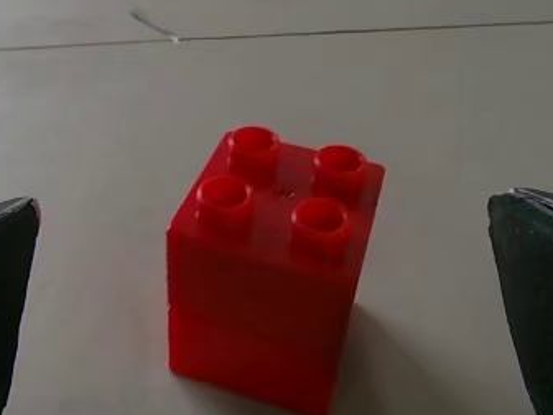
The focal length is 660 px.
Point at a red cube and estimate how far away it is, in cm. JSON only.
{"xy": [275, 269], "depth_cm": 10.3}
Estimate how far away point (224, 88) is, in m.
0.21
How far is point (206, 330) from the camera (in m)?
0.12
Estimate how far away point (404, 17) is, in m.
0.25
